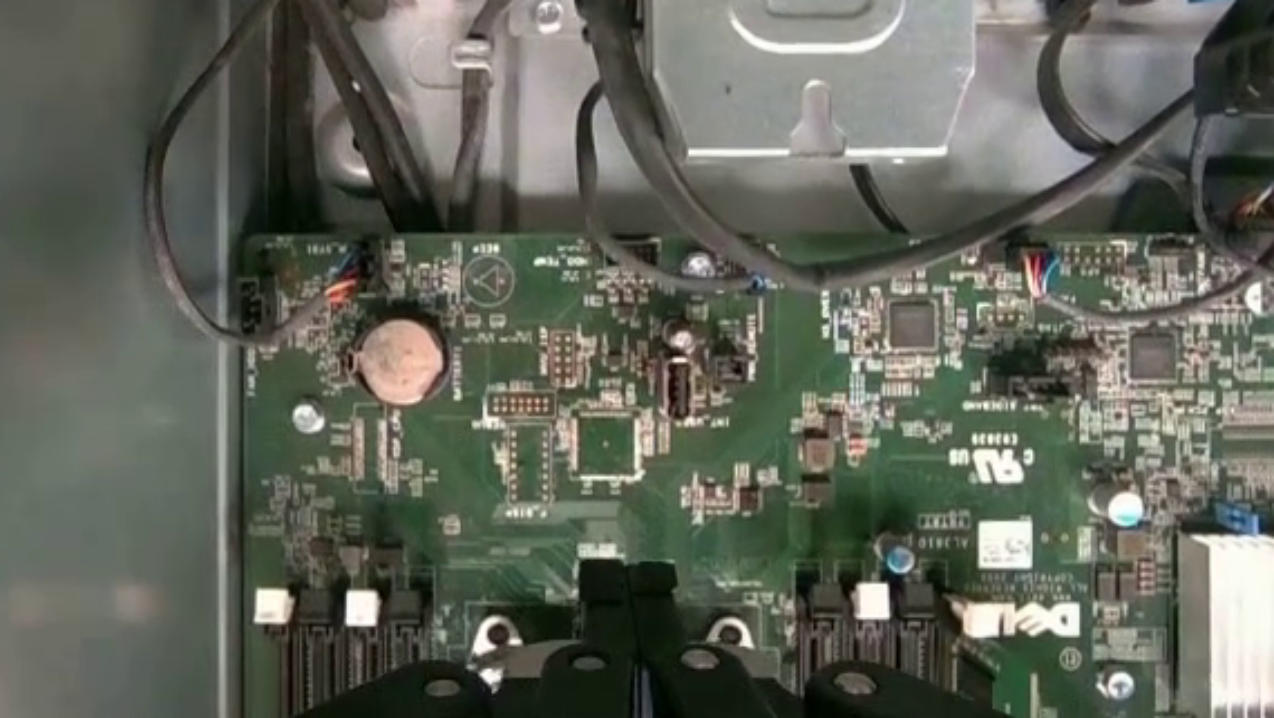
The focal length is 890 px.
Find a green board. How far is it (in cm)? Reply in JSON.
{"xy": [852, 417], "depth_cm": 21.3}
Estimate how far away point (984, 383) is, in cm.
21.2
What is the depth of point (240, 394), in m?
0.216
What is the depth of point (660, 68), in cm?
13.3
